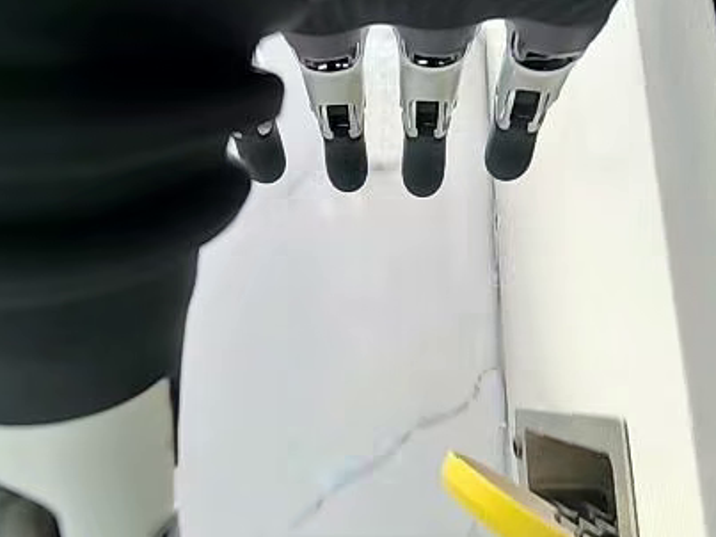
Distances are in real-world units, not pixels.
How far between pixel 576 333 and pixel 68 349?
16.85 inches

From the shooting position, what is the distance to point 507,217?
67.7 cm

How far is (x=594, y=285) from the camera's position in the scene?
1.299 ft

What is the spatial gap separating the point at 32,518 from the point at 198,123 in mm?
53

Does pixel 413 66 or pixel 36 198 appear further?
pixel 413 66

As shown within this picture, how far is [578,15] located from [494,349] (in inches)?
27.79

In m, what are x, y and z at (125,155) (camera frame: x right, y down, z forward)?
(-0.022, -0.011, 0.053)

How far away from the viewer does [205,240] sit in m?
0.07

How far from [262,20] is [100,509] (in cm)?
6.5

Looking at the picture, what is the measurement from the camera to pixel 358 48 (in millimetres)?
134

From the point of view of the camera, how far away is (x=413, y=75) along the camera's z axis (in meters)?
0.15

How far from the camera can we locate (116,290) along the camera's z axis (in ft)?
0.20

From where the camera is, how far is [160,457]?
0.08 meters

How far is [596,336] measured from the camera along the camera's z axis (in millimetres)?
389

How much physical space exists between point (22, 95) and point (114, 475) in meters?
0.05

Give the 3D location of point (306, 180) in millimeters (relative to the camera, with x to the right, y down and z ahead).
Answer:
(-80, -138, 882)

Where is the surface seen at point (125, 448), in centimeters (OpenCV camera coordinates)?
(-2.9, 2.3, 7.2)

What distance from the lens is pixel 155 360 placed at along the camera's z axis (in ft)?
0.23

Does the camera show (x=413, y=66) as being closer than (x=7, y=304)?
No

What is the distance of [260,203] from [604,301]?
24.26 inches

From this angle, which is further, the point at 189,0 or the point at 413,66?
the point at 413,66
